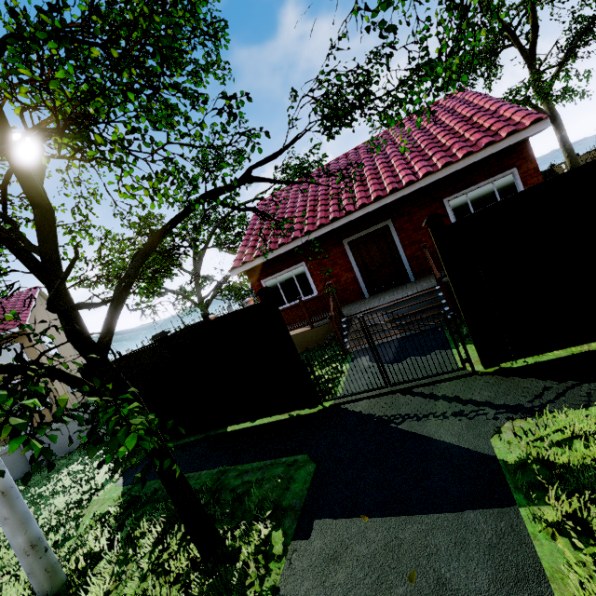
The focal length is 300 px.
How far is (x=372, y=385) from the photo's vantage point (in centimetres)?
563

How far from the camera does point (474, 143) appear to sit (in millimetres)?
8594

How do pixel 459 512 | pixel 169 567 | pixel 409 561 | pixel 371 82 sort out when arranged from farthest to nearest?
1. pixel 169 567
2. pixel 371 82
3. pixel 459 512
4. pixel 409 561

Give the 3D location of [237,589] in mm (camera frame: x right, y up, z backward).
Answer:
(-634, -3027, -3100)

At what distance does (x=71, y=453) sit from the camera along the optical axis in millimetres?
10641

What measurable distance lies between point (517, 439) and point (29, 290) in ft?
99.3

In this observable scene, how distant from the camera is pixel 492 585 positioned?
2252 millimetres

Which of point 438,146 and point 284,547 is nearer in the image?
point 284,547

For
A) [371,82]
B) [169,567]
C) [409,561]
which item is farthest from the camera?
[169,567]

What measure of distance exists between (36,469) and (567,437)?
14.6 feet

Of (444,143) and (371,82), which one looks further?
(444,143)

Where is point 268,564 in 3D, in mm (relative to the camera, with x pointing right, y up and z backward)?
(-315, -2864, -3199)

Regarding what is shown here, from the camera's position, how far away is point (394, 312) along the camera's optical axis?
821 centimetres

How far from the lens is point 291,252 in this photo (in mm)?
11336

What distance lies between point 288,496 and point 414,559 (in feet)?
6.04

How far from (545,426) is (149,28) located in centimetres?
624

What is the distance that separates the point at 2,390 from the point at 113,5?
3.78m

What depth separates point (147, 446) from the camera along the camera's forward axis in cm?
132

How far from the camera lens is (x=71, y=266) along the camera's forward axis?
2.61 meters

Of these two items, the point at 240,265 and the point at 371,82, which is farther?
the point at 240,265

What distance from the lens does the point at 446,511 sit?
9.55ft

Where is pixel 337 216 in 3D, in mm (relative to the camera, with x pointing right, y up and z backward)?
(1305, 2687, -9828)

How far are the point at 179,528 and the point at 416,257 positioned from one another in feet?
30.4
